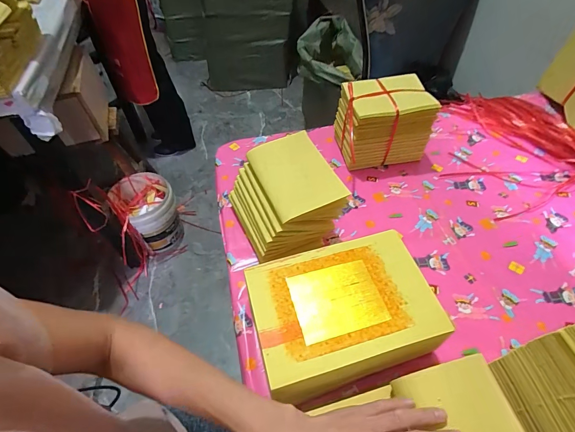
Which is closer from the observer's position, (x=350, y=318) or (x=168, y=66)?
(x=350, y=318)

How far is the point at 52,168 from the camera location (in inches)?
45.63

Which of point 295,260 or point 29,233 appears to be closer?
point 295,260

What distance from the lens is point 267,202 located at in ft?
1.594

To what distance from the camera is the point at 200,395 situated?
32.4cm

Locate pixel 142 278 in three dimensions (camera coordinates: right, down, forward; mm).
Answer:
(-626, 271, 1387)

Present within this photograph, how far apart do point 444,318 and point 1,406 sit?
1.362 feet

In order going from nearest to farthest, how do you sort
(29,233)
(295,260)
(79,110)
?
(295,260), (79,110), (29,233)

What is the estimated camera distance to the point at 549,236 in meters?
0.570

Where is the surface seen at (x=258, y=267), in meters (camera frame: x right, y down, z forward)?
(-0.040, 0.071, 0.439)

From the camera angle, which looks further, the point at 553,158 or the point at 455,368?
the point at 553,158

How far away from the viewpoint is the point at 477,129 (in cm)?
73.6

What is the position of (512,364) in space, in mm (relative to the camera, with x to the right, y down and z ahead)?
(263, 174, 375)

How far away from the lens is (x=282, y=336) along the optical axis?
0.381 m

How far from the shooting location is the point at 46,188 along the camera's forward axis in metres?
1.193

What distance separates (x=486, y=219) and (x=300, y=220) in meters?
0.368

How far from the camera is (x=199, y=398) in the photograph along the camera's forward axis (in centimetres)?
32.3

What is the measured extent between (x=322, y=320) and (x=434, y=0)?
4.061 feet

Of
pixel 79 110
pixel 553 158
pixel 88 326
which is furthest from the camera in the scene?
pixel 79 110

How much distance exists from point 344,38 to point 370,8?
560mm

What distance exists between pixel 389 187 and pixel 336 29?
1.227 meters

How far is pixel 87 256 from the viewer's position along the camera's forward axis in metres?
1.323

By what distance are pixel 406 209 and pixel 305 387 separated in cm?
37.7
